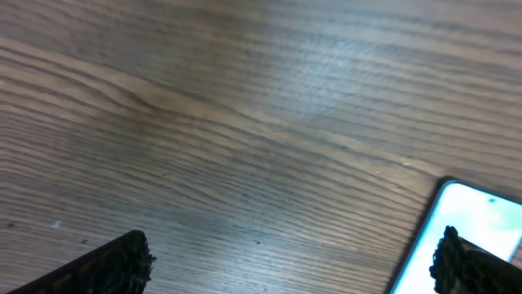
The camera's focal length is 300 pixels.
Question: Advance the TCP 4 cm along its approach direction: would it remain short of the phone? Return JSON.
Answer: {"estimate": true}

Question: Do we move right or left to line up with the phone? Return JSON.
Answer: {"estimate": "right"}

